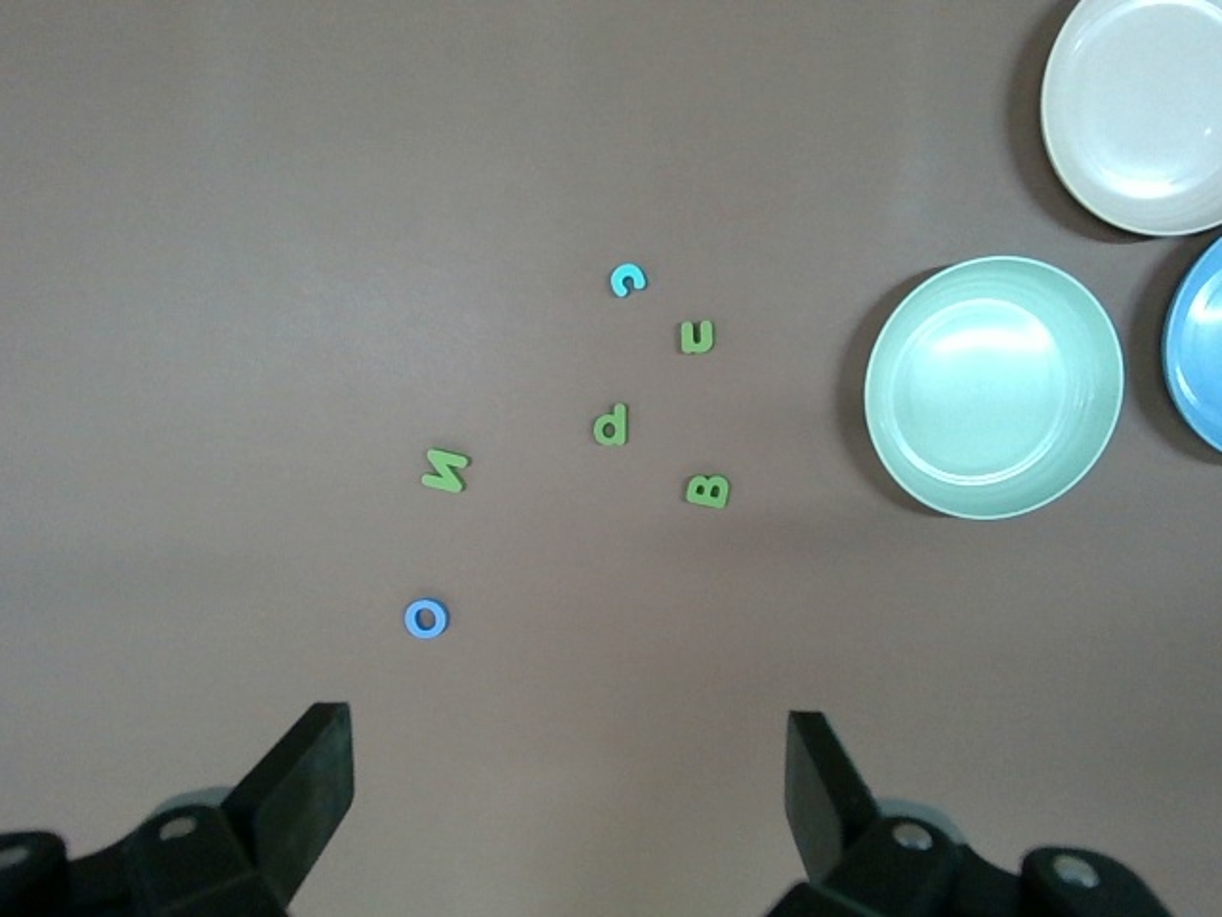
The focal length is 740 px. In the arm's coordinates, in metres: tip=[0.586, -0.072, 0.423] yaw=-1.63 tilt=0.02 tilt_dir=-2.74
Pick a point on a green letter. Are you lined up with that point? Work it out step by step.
Green letter: pixel (443, 459)
Spot straight below the gripper: (599, 488)
Offset right in the picture ≈ -0.122 m
Offset up in the picture ≈ 0.026 m
Picture right, in the arm's axes = (cos(yaw), sin(yaw)) = (cos(-1.63), sin(-1.63)) = (-0.059, -0.998)
Picture up, in the arm's axes = (-sin(yaw), cos(yaw)) = (0.998, -0.059)
Move = offset right · picture right + offset up · picture up = -0.122 · (-0.059, -0.998) + 0.026 · (0.998, -0.059) = (0.033, 0.120) m
New position = tip + move = (0.586, -0.072) + (0.033, 0.120) = (0.619, 0.048) m
Length of the move = √(0.033² + 0.120²) = 0.124 m
Lined up (within 0.02 m)? 0.124 ≥ 0.02, so no
